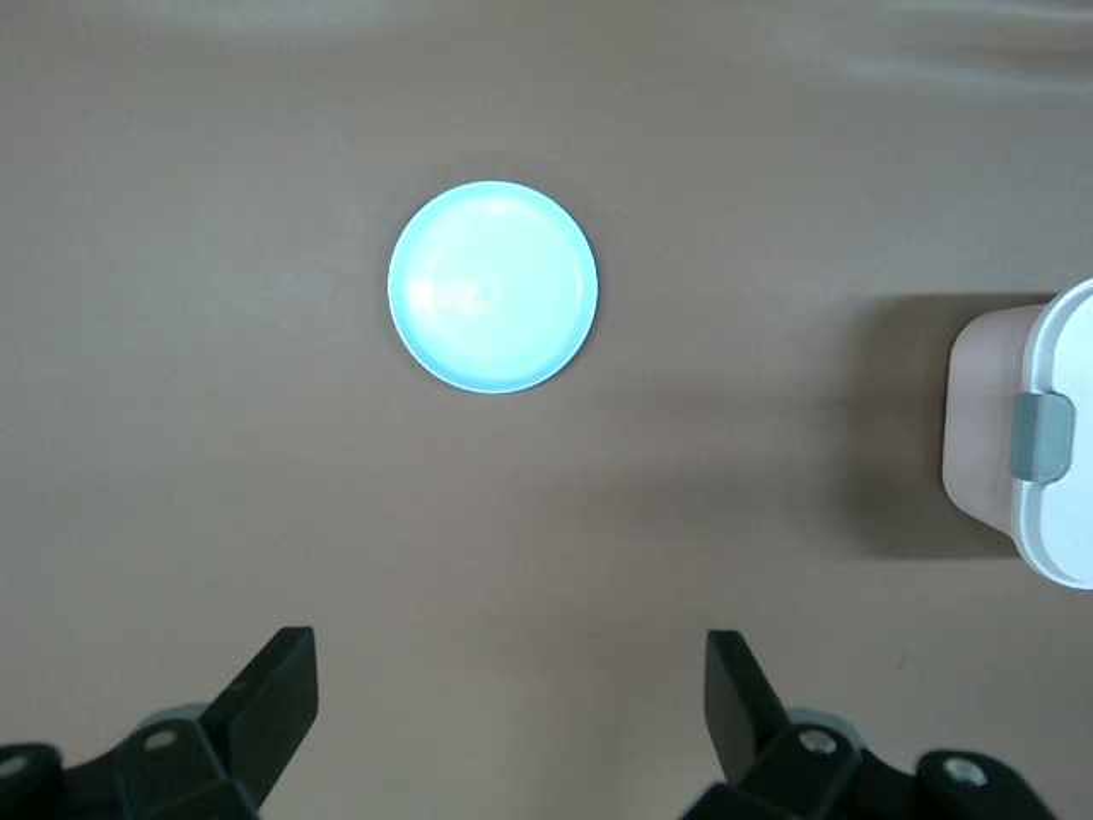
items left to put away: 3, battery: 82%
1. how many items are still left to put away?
there are 3 items left to put away.
2. What distance is the box seen at [1049, 436] from the camera at, in centimeters?
47.7 centimetres
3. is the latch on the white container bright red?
no, the latch is a muted grey-green colour.
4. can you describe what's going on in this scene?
a round, light blue dish sits on a plain greyish-brown surface. a pale container with a clip-on lid is partly cut off at the right edge, casting a shadow to its left. two black gripper fingers reach in from the bottom.
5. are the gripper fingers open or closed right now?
the gripper is open, with its two fingers spread well apart.
6. Would you say the blue plate seen at [496, 289] is wider than 30 centimetres? True or false?
false
